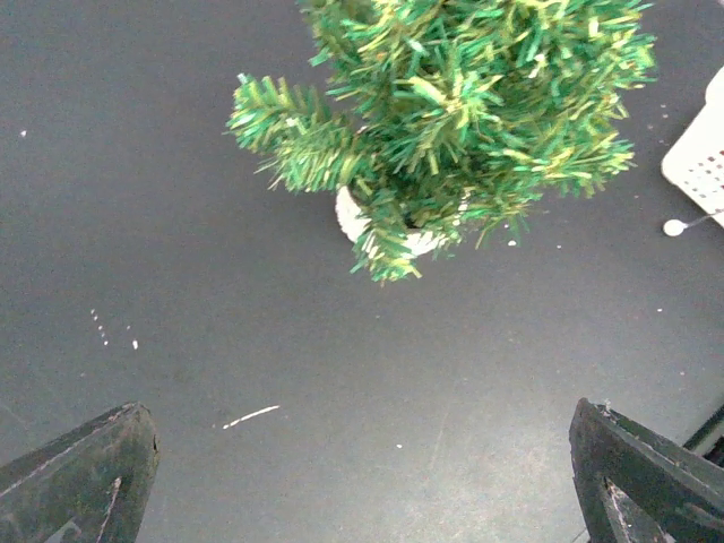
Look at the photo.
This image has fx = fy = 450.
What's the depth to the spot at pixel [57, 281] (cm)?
33.5 cm

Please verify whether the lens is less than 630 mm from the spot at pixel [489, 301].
yes

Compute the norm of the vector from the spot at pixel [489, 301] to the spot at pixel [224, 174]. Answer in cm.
25.8 cm

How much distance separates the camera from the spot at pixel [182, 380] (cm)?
33.0 cm

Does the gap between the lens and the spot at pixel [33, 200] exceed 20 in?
no

